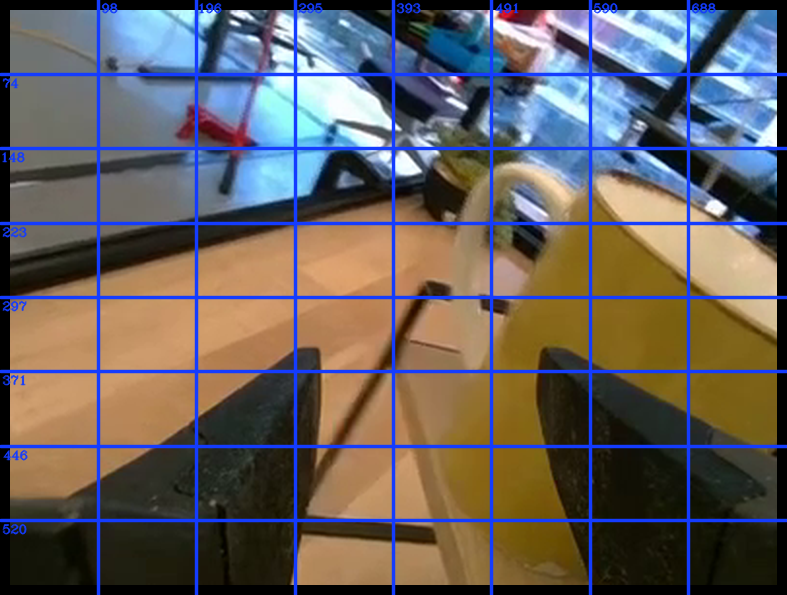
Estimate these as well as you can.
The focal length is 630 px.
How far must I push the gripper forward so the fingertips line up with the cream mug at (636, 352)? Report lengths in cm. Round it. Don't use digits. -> five centimetres
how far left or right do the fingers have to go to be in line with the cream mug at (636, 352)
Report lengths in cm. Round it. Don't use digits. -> right six centimetres
